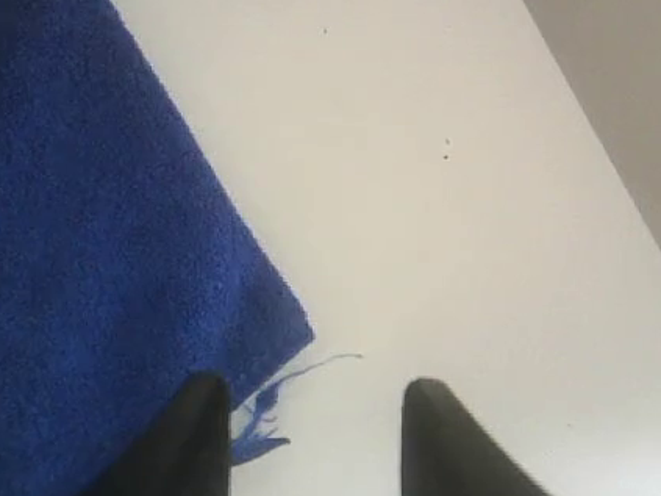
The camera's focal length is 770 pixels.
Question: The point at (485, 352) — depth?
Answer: About 0.263 m.

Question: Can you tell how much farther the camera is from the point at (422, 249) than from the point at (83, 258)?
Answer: About 0.070 m.

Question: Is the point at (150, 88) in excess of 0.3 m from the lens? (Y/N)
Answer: N.

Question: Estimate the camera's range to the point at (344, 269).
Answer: About 0.236 m.

